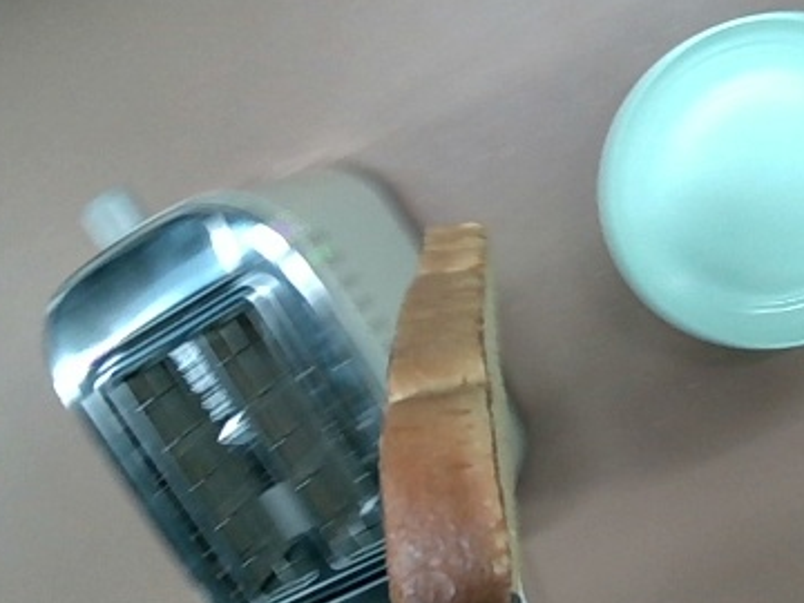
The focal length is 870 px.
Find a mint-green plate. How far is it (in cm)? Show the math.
Pixel: (776, 170)
Edges: (776, 14), (776, 347)
Apparent size = 347 - 14 = 333 px
Real size ≈ 19.9 cm
Depth = focal length * real size / apparent size = 870 * 19.9 / 333 = 52.0 cm
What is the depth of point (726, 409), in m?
0.576
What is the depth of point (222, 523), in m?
0.436
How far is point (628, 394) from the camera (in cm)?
58.3
